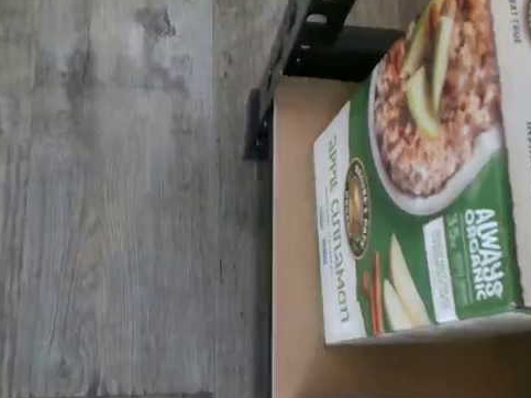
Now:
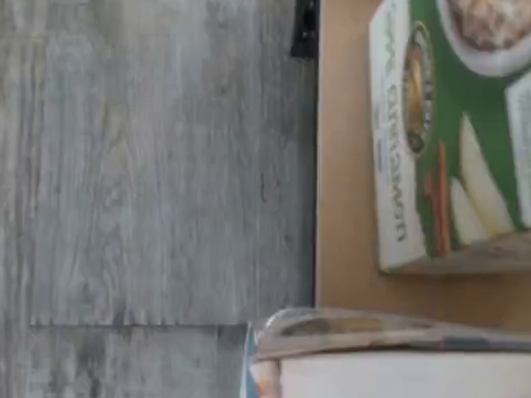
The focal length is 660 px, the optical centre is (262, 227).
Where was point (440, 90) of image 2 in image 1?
[374, 213]
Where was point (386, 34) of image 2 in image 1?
[329, 158]
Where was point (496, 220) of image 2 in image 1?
[417, 314]
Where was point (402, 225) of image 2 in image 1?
[345, 310]
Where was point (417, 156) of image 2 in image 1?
[357, 258]
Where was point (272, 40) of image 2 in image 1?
[227, 145]
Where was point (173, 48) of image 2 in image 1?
[142, 151]
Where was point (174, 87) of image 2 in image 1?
[143, 184]
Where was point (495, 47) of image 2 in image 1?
[414, 195]
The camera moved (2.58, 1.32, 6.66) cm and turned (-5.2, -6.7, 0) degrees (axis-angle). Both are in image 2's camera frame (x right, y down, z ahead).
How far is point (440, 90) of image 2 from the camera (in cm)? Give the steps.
Match in image 1: (374, 213)
Lens distortion: small
With the camera's turn undone = (374, 213) rotated by (5.2, 6.7, 0) degrees = (456, 152)
Shift in y = 152 − 90 = 62 px
Pixels from centre = 152 − 227 = -75 px
Depth = (focal length × move down − pixels from centre × move ahead) / shift = (660 × 1.32 − (-75) × 6.66) / 62 = (871.2 − (-499.5)) / 62 = 1370.7 / 62 = 22.1 cm
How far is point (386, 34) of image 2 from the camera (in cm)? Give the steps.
Match in image 1: (329, 158)
Lens distortion: small
With the camera's turn undone = (329, 158) rotated by (5.2, 6.7, 0) degrees = (410, 95)
Shift in y = 95 − 34 = 61 px
Pixels from centre = 95 − 227 = -132 px
Depth = (focal length × move down − pixels from centre × move ahead) / shift = (660 × 1.32 − (-132) × 6.66) / 61 = (871.2 − (-879.12)) / 61 = 1750.32 / 61 = 28.7 cm
